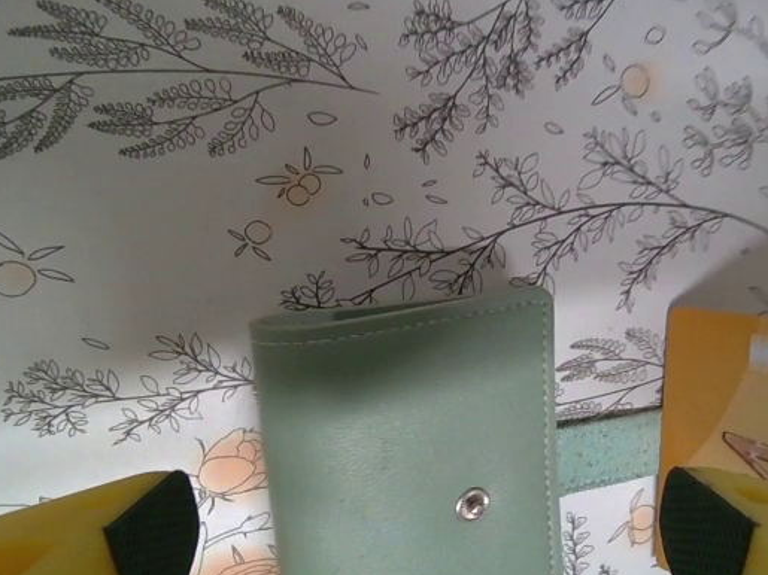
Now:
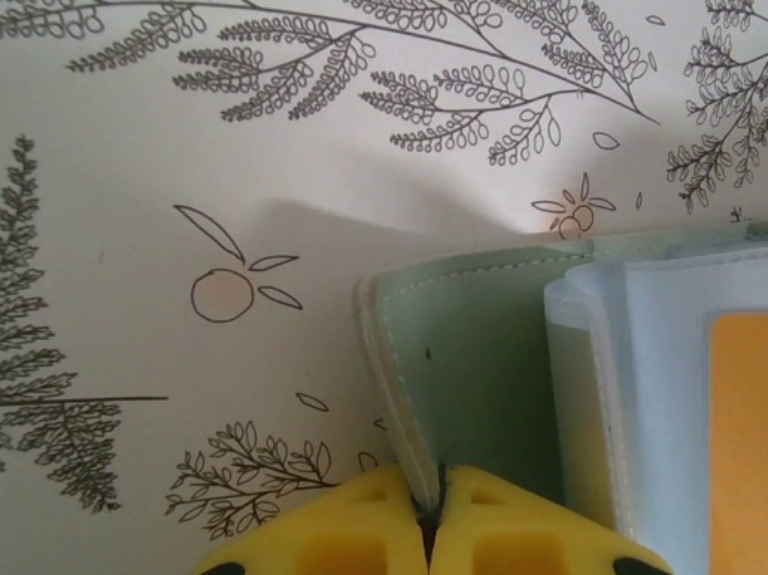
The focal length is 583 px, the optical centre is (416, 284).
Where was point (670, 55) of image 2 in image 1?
[380, 33]
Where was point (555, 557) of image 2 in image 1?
on the gripper
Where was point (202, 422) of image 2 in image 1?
[16, 361]
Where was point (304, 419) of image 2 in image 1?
[92, 355]
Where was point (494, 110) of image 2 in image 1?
[206, 114]
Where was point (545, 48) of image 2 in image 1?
[246, 55]
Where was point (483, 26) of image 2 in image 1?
[183, 50]
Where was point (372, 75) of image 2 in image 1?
[94, 108]
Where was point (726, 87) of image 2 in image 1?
[452, 46]
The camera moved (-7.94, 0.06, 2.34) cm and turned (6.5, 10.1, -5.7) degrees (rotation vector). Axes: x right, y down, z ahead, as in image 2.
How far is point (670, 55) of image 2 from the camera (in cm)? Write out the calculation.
Same point in image 1: (380, 33)
Lens distortion: small
Corrected for the turn = (380, 33) rotated by (-6.5, -10.1, 5.7) degrees = (300, 96)
Disparity in x = 300 - 670 = -370 px
Pixels from centre = 300 - 416 = -116 px
Depth = (focal length * move right - pixels from centre * move ahead) / disparity = (583 * (-7.94) - (-116) * 2.34) / (-370) = (-4629.02 - (-271.44)) / (-370) = -4357.58 / (-370) = 11.8 cm
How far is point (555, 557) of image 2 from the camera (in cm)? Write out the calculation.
Same point in image 1: it moves with the camera, so can't triangulate
Depth by eye ~ 6.7 cm
